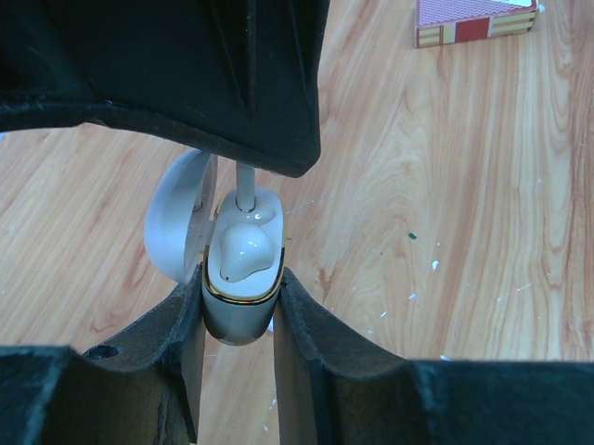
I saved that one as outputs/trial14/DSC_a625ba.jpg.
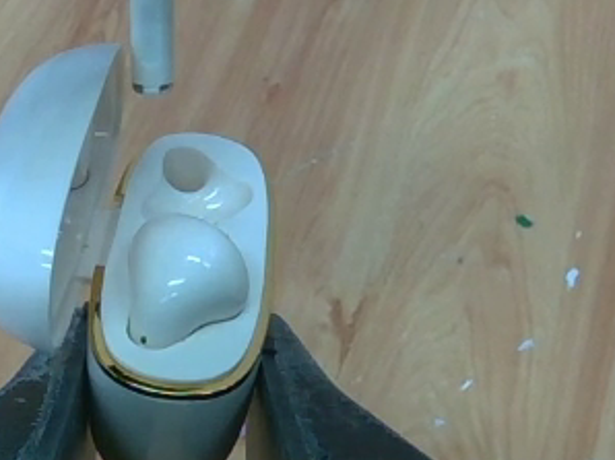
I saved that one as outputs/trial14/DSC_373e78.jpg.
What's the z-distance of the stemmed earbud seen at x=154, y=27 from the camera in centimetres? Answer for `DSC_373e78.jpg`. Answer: About 12.9 cm
